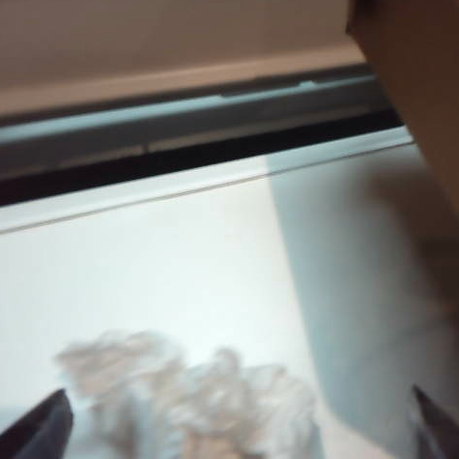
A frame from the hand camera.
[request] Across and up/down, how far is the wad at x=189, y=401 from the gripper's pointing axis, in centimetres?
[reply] left by 2.1 centimetres; down by 4.2 centimetres
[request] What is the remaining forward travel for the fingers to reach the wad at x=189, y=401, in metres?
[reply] 0.035 metres
